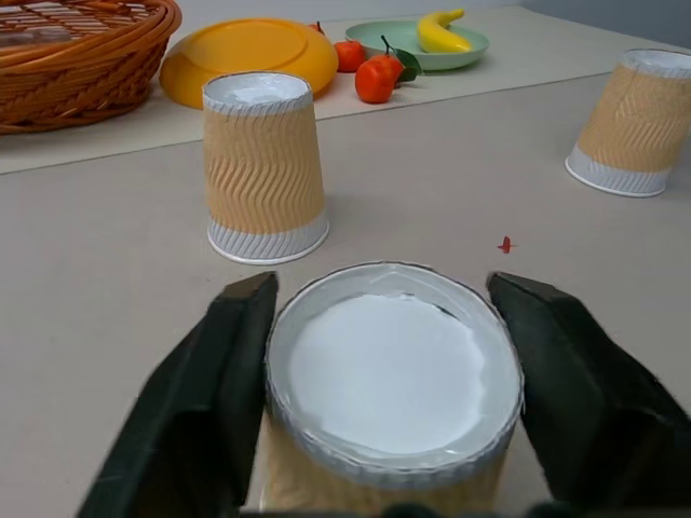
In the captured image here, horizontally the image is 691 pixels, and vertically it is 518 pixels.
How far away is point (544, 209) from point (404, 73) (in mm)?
253

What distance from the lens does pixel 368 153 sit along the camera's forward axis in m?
0.343

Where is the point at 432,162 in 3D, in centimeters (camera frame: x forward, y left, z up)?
(33.4, -6.8, 7.8)

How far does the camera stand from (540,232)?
262 mm

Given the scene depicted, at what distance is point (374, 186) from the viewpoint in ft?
0.995

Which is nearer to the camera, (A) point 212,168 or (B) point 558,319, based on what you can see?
(B) point 558,319

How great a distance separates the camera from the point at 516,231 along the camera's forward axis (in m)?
0.261

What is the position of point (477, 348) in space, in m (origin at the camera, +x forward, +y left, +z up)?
(0.084, -0.026, -0.017)

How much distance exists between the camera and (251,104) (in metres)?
0.191

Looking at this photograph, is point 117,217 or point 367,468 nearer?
point 367,468

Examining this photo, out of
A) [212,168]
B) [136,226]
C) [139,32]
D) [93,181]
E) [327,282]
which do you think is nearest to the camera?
[327,282]

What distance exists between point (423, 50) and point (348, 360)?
58.8 cm

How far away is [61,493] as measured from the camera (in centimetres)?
13.6

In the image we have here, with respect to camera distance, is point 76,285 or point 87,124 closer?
point 76,285

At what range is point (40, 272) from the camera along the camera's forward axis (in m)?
0.224

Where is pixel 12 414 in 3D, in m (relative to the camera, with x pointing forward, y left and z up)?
(0.159, 0.126, -0.058)

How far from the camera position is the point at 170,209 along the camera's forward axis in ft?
0.898

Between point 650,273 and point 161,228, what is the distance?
283mm

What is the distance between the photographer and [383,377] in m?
0.080

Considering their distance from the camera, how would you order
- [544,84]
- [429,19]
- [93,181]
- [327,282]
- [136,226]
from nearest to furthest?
[327,282]
[136,226]
[93,181]
[544,84]
[429,19]

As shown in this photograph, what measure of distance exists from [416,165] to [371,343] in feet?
0.866

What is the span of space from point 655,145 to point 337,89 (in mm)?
302

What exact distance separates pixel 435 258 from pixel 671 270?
0.434ft
